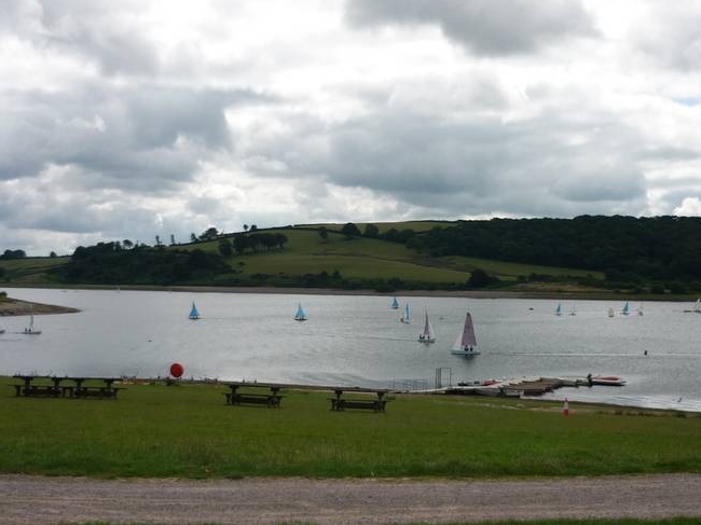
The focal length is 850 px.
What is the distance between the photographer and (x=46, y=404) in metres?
27.3

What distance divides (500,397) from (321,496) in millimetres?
40275

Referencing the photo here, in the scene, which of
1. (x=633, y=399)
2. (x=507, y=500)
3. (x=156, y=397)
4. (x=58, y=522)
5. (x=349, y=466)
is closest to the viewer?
(x=58, y=522)

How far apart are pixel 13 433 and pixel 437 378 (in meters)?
45.6

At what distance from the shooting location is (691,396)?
57941mm

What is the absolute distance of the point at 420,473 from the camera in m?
15.2

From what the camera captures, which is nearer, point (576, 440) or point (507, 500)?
point (507, 500)

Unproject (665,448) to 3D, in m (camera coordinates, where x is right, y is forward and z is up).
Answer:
(7.31, 19.40, -4.34)

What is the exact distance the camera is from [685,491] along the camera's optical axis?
14.1 m

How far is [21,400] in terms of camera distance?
28901 millimetres

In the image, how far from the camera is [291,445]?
17.9 m

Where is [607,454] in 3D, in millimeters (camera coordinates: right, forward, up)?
(5411, 17643, -4048)

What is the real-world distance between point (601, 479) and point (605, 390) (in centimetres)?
4890

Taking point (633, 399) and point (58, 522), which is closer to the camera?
point (58, 522)

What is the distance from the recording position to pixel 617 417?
33.0 m

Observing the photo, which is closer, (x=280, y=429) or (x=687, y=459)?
(x=687, y=459)

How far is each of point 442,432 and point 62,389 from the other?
53.5 ft

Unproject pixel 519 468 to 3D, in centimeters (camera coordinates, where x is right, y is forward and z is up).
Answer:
(314, 1565, -384)

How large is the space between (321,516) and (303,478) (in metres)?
2.98

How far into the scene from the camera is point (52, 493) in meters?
13.0

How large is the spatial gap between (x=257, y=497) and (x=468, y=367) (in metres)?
65.5

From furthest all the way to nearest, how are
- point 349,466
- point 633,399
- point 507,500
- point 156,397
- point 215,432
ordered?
point 633,399
point 156,397
point 215,432
point 349,466
point 507,500

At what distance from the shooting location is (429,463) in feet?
51.8
